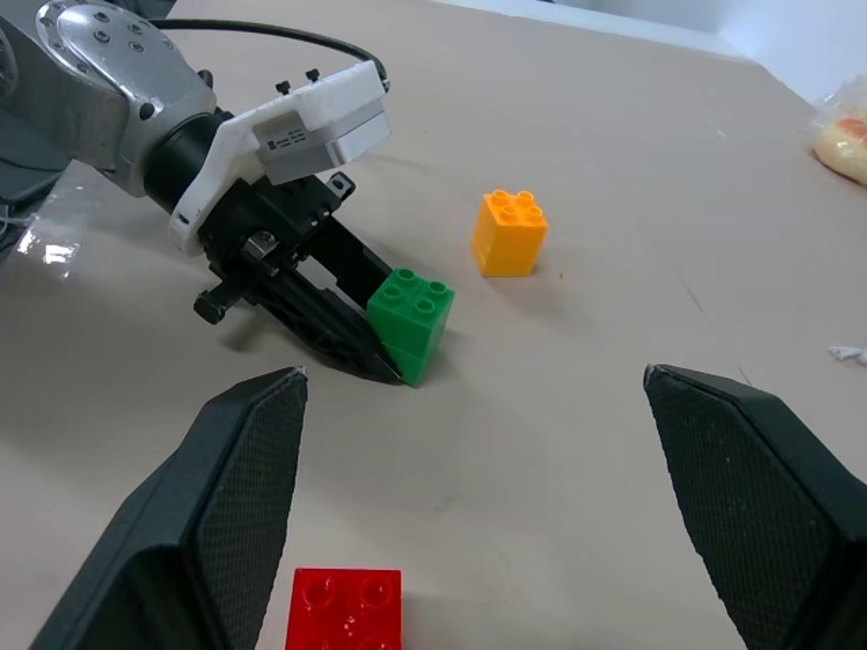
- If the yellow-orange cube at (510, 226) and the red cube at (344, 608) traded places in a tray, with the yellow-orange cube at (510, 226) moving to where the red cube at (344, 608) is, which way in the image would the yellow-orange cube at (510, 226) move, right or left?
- Left.
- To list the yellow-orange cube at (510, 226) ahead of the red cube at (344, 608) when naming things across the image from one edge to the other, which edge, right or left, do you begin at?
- Right.
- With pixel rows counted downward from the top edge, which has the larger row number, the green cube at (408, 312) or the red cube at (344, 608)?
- The red cube.
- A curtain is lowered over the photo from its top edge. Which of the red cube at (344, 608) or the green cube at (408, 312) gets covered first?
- The green cube.
